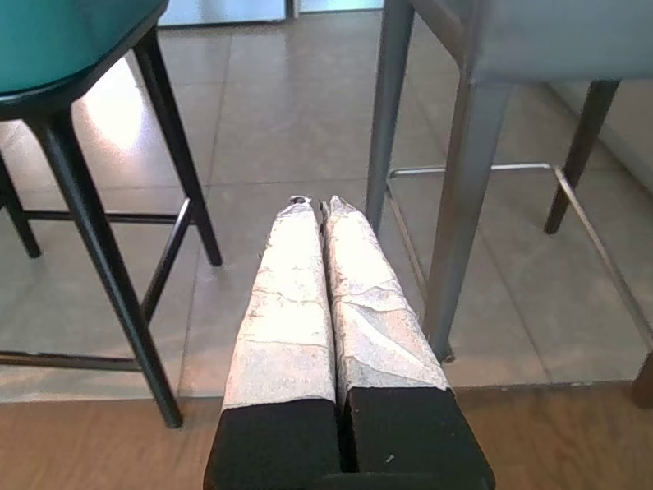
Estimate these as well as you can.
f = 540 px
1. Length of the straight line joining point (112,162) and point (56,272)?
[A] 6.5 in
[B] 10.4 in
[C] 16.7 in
C
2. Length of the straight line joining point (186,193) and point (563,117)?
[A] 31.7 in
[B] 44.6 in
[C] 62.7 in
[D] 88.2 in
B
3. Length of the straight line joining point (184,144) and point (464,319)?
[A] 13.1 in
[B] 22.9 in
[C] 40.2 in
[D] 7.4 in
B
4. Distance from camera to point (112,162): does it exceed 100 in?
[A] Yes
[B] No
B
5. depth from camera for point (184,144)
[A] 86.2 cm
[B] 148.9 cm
A
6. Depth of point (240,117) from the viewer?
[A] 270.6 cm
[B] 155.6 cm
B
